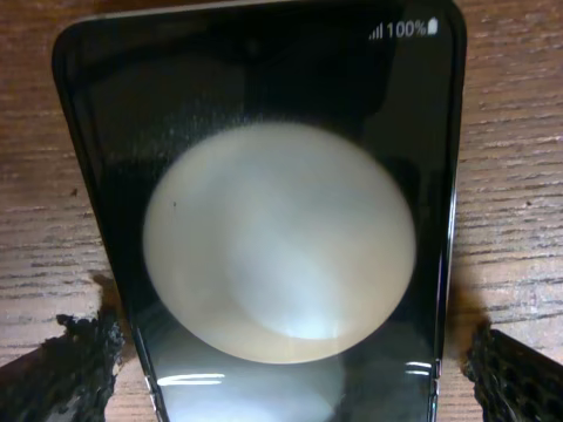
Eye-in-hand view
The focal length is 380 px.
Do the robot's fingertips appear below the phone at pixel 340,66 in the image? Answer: yes
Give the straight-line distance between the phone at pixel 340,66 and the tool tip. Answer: 66 mm
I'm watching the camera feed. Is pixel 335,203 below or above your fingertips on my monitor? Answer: above
